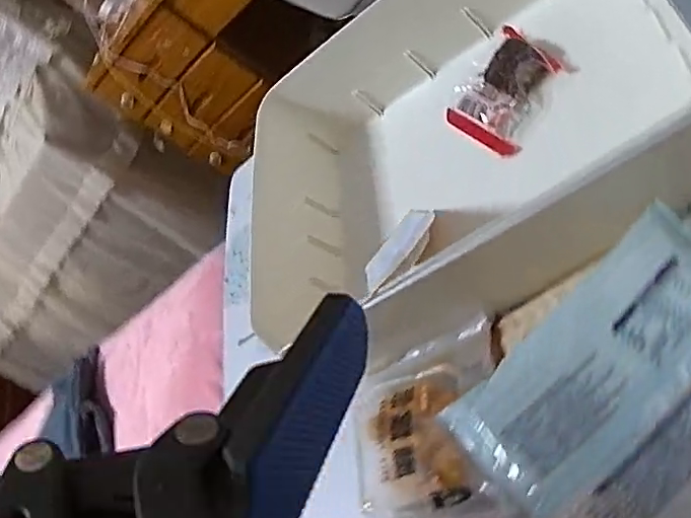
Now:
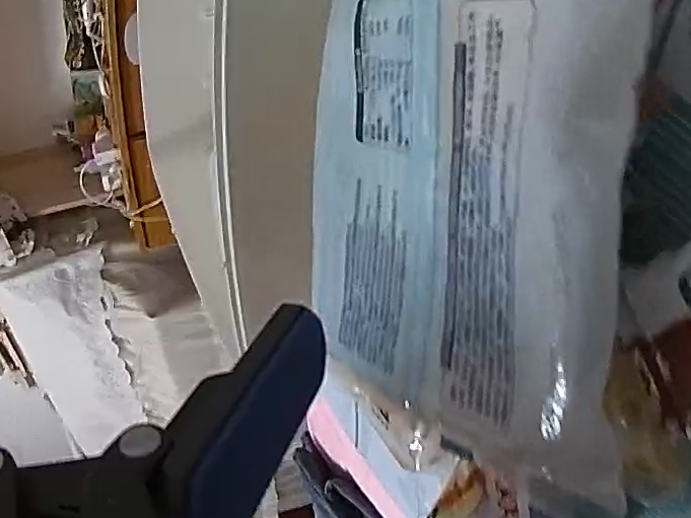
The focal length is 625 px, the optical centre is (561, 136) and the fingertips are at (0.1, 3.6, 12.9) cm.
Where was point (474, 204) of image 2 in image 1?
[688, 424]
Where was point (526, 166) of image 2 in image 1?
out of view
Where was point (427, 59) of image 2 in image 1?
out of view
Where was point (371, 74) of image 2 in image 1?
[655, 304]
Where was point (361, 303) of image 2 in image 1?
[543, 422]
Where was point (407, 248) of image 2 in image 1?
[613, 415]
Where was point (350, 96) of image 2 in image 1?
[622, 301]
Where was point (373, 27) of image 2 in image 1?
[678, 282]
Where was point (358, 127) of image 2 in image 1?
[618, 323]
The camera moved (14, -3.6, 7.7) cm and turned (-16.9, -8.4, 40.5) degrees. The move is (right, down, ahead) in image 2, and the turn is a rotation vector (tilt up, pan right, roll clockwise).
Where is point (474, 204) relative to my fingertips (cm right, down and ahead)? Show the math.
Same point in image 1: (688, 424)
Lens distortion: too large to triangulate
Depth by eye ≈ 14.4 cm
Right of the camera = (x − centre x) × depth ÷ focal length = (474 − 561) × 14.4 ÷ 625 = -2.0 cm
Down from the camera = (y − centre y) × depth ÷ focal length = (204 − 136) × 14.4 ÷ 625 = 1.6 cm
From the fingertips = (right, down, depth) − fingertips = (-2.0, 1.6, 14.4) − (0.1, 3.6, 12.9) = (-2.1, -2.0, 1.5) cm
Between the fingers? no
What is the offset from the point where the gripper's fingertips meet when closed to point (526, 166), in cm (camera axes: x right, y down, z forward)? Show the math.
Same point in image 1: out of view, so can't triangulate
Depth by eye ≈ 13.4 cm
Right of the camera = (x − centre x) × depth ÷ focal length = (526 − 561) × 13.4 ÷ 625 = -0.8 cm
Down from the camera = (y − centre y) × depth ÷ focal length = (166 − 136) × 13.4 ÷ 625 = 0.6 cm
From the fingertips = (right, down, depth) − fingertips = (-0.8, 0.6, 13.4) − (0.1, 3.6, 12.9) = (-0.9, -3.0, 0.5) cm
Between the fingers? no
